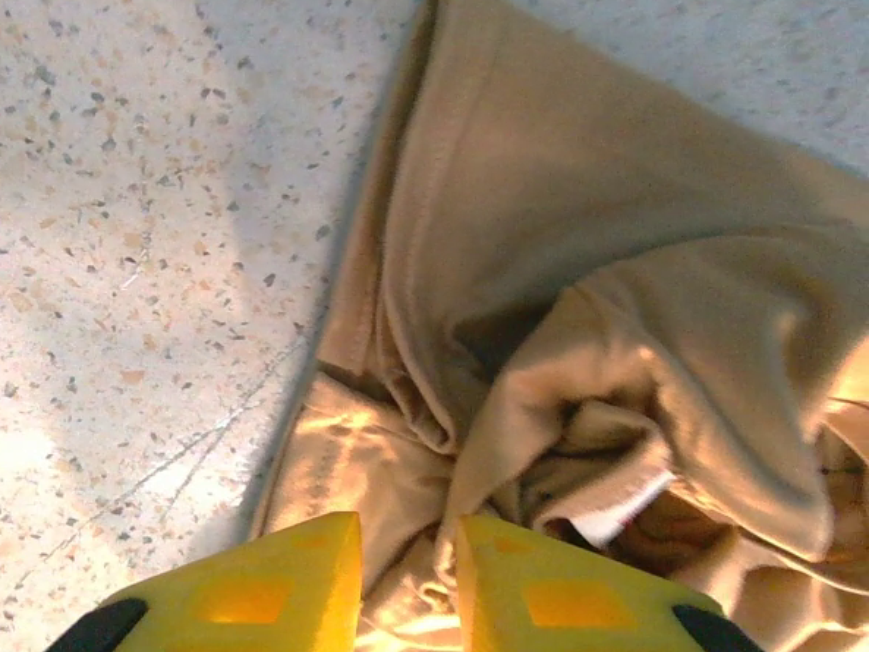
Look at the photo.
### A crop window starts centred on the image; to bring it closer to the tan cloth seen at (603, 290), should it slide right or left?
right

### Where would the white tag seen at (603, 525) land, bottom or top, once the image is given a quarter-turn clockwise?
bottom

### Would taping a card over the right half of the image leave the white tag seen at (603, 525) mostly uncovered?
no

### Nudging the tan cloth seen at (603, 290) so it sits nearer the image's vertical centre line means moving it which way, left or right?
left

